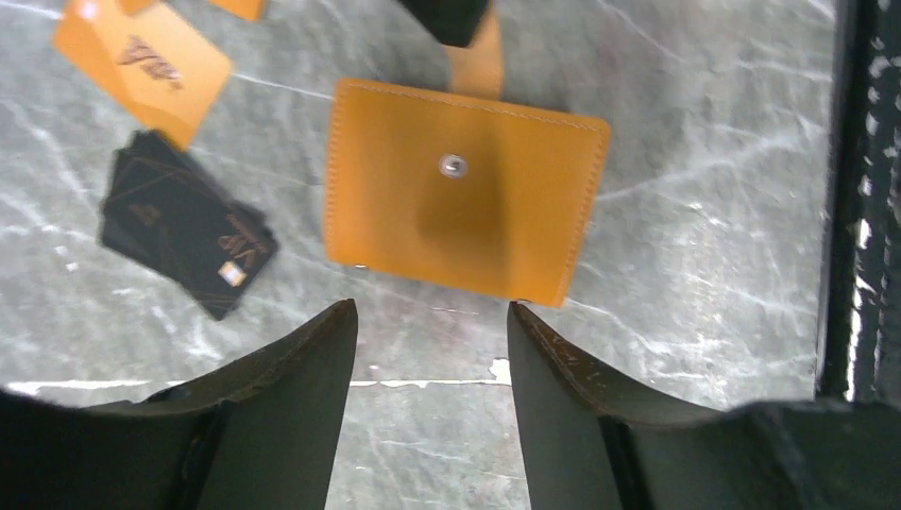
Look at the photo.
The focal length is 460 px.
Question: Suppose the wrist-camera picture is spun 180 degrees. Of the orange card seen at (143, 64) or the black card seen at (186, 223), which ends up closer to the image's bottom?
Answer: The orange card

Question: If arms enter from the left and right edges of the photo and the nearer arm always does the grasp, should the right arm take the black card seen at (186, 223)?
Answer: No

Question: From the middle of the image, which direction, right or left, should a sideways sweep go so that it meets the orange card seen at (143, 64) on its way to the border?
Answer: Left

